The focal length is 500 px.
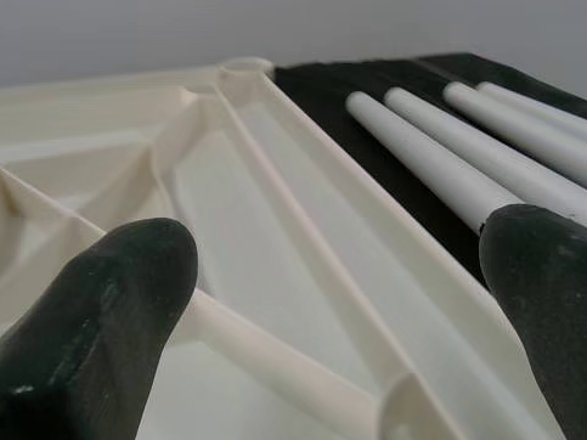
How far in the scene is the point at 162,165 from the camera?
36.3 cm

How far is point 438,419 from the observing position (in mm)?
175

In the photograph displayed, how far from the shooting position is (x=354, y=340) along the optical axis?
0.224m

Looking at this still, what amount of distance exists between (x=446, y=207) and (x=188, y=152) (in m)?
0.202

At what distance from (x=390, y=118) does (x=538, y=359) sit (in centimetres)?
36.7

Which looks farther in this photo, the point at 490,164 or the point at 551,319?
the point at 490,164

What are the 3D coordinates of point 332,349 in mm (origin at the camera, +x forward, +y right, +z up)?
(222, 17, -57)

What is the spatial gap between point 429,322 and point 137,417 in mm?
176

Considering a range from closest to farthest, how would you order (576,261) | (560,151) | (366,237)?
(576,261)
(366,237)
(560,151)

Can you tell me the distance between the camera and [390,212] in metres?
0.305

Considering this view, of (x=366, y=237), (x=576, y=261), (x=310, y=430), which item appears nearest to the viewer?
(x=576, y=261)

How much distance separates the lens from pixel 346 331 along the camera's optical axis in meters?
0.230

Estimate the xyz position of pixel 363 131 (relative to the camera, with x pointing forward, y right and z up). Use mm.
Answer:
(447, 64, 80)

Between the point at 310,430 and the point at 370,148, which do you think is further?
the point at 370,148

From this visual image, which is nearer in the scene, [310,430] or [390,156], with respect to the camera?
[310,430]

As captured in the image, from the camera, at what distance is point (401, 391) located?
0.605 ft

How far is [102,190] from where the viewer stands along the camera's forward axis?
0.982ft

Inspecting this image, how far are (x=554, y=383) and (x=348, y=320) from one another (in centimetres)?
15.8

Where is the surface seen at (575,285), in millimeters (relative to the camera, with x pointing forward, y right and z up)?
(72, 41, -9)

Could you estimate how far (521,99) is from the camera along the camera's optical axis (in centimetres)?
47.4

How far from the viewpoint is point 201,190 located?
34.6 cm

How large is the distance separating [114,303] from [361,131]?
399mm

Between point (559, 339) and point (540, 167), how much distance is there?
305 mm
